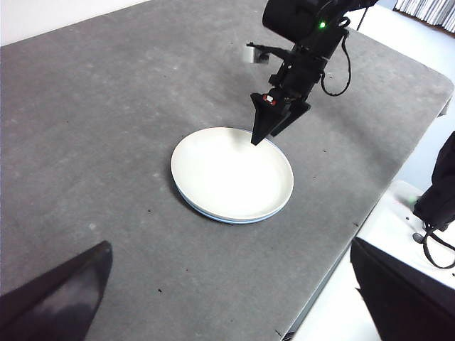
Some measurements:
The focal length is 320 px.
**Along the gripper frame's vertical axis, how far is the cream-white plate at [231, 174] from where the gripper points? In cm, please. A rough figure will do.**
down: 13

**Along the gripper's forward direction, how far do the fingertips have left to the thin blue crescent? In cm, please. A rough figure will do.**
33

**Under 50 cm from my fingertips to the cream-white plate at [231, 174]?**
yes

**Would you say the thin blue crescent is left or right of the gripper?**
left

